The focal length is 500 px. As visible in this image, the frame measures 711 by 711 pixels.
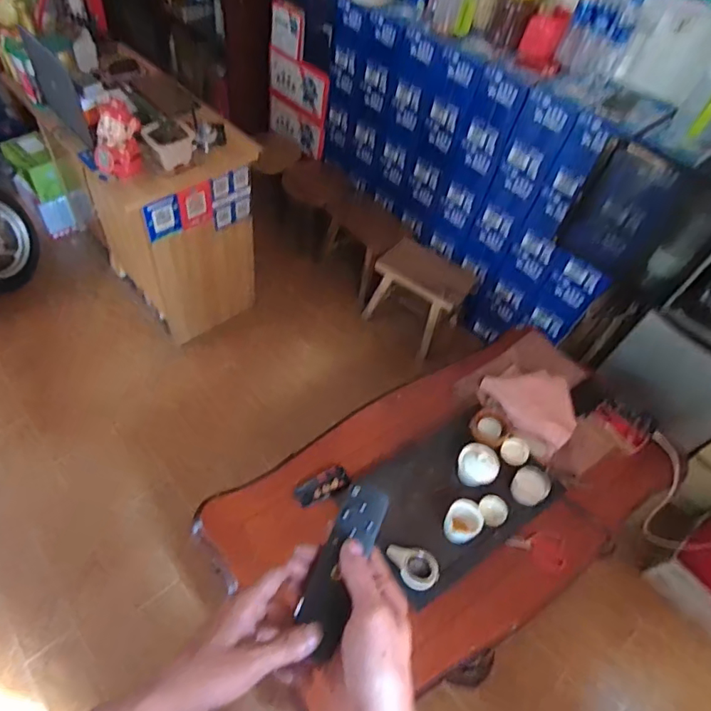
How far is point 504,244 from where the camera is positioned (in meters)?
1.877

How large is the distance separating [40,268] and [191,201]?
3.617 feet

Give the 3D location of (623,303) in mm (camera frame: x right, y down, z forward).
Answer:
(804, -158, 1660)

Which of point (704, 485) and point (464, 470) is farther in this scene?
point (704, 485)

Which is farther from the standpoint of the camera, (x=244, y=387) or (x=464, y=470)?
(x=244, y=387)

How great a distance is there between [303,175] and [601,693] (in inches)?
86.47

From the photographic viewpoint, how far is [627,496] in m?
1.366

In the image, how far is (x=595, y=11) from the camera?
1527 mm

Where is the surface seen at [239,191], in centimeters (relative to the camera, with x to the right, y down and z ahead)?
(-40.6, -55.9, 166.7)

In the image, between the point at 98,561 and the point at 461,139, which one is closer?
the point at 98,561

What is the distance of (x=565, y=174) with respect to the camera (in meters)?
1.596

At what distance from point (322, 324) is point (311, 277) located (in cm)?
23.0

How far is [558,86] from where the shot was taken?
158.8 centimetres

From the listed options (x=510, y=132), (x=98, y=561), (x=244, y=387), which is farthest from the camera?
(x=244, y=387)

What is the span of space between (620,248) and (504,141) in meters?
0.499

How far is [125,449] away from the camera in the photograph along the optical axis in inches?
68.28

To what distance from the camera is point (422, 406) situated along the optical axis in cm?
137.4

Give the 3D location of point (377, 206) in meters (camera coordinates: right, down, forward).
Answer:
(0.078, -0.672, 2.297)

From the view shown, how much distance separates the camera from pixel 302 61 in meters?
2.146

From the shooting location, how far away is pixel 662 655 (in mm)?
1499

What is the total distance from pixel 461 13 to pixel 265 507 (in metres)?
1.650

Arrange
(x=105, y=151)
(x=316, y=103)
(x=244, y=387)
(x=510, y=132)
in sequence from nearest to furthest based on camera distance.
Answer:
(x=105, y=151), (x=510, y=132), (x=244, y=387), (x=316, y=103)

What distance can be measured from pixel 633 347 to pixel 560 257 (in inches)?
14.51
